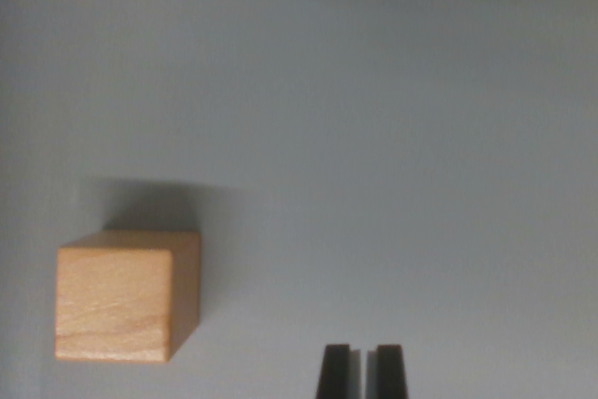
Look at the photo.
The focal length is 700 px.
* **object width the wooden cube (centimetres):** 6
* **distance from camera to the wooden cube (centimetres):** 27
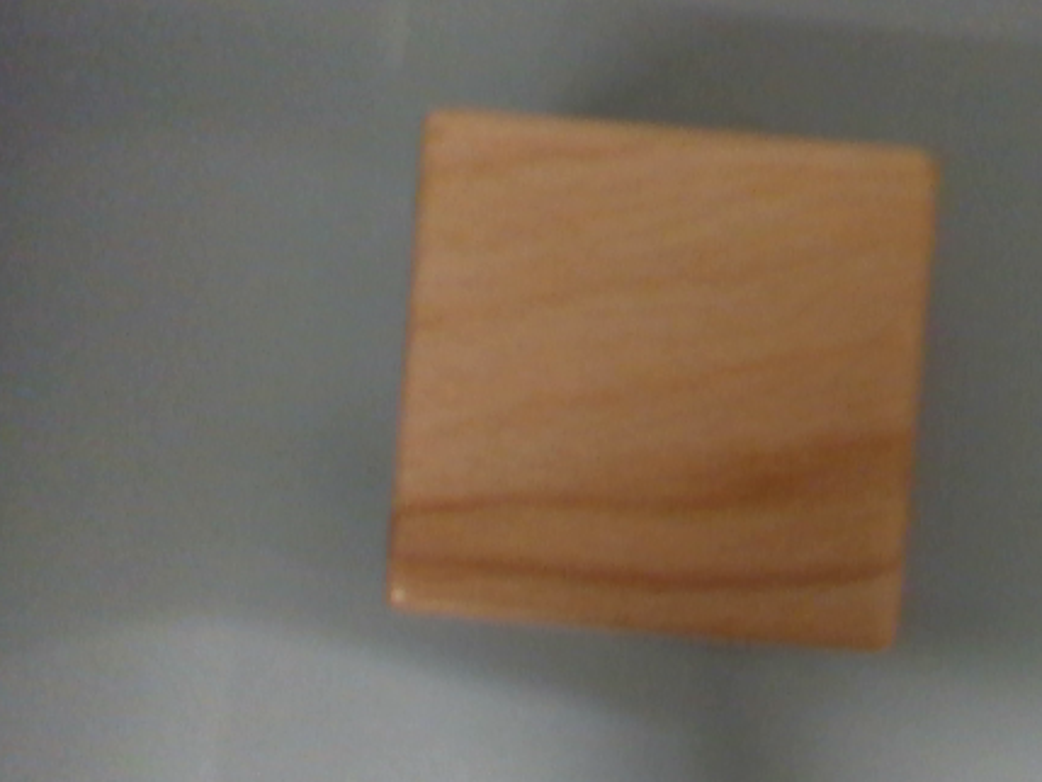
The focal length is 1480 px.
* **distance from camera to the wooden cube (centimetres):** 13
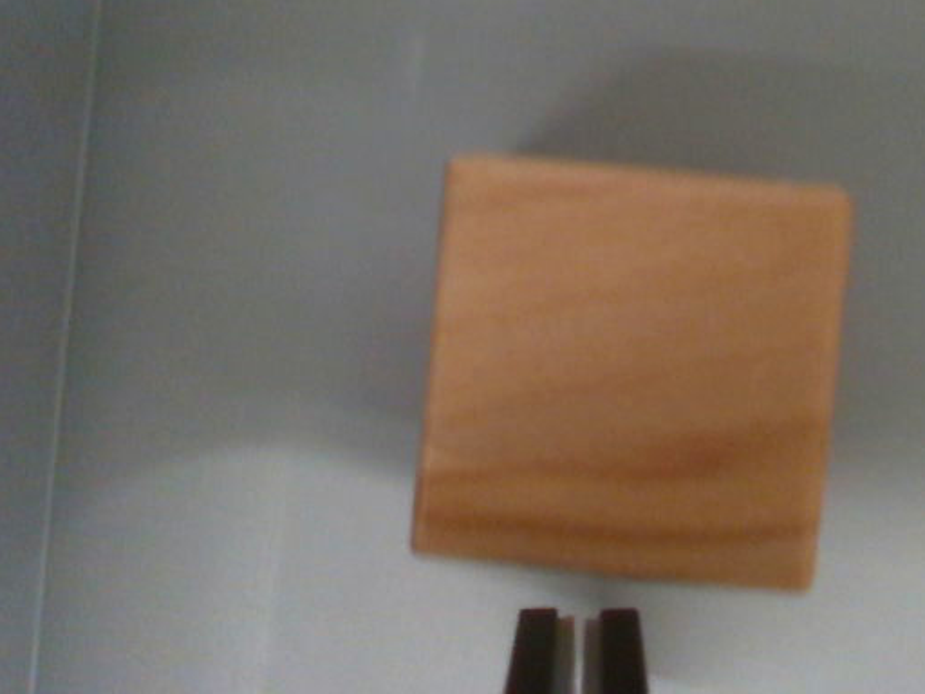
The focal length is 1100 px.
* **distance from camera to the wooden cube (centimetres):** 12
